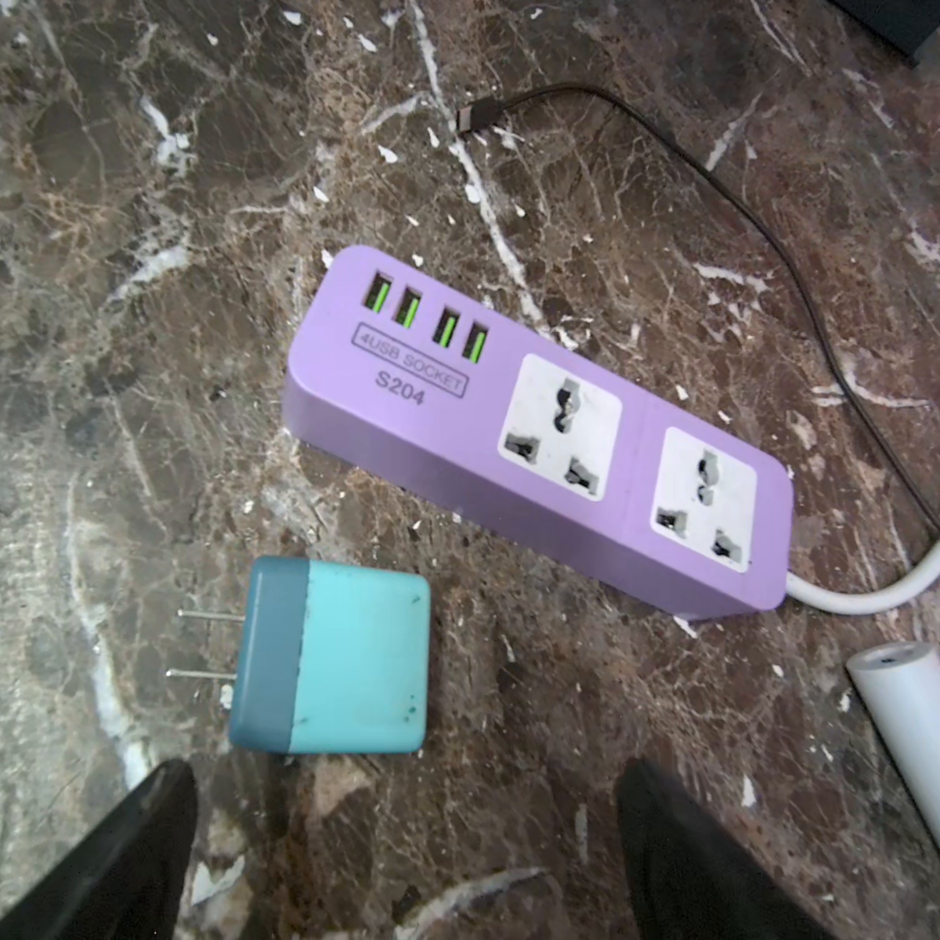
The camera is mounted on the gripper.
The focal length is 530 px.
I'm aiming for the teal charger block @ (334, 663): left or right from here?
left

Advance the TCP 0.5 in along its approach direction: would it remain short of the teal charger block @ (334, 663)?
yes

